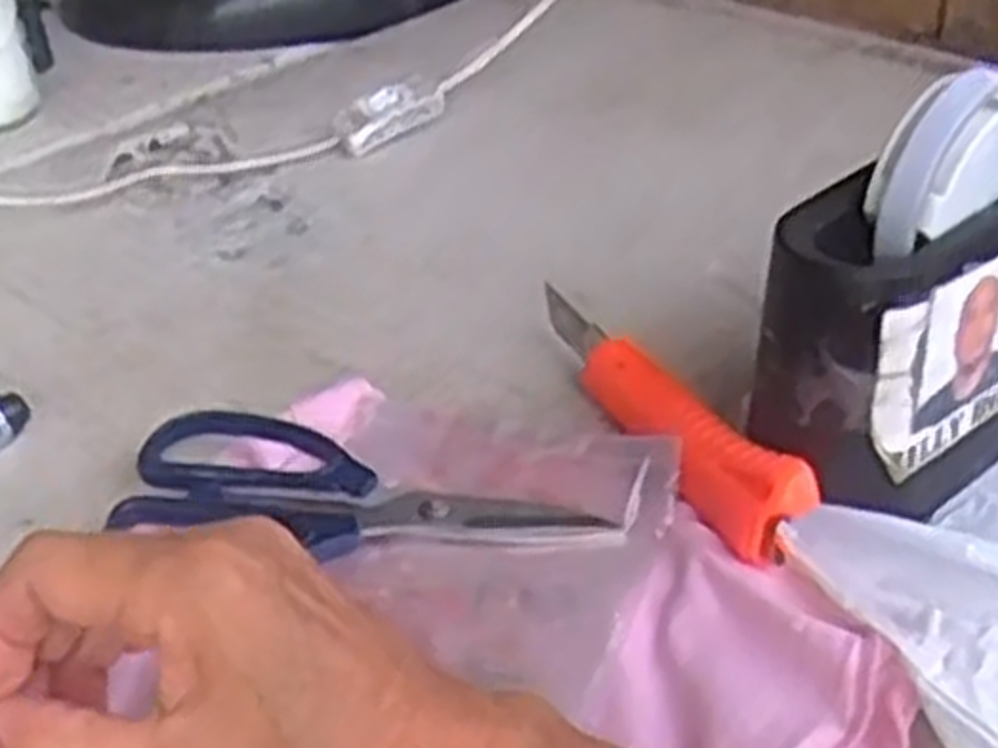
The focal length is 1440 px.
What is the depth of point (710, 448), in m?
0.502
